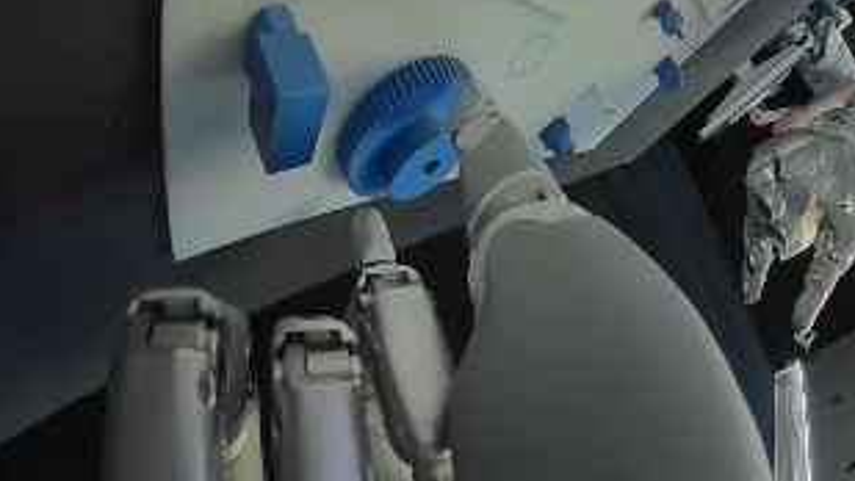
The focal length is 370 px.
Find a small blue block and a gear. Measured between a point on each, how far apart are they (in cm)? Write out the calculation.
Small blue block: pixel (283, 81), depth: about 6.5 cm
Gear: pixel (402, 125), depth: about 12.7 cm
Offset across the image: about 1.8 cm
Depth offset = 12.7 - 6.5 = 6.2 cm
Total distance = sqrt(offset across the image^2 + depth offset^2) = sqrt(1.8^2 + 6.2^2) = 6.5 cm
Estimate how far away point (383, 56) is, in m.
0.11
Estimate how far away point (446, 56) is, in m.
0.13
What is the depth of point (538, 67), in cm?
17.5
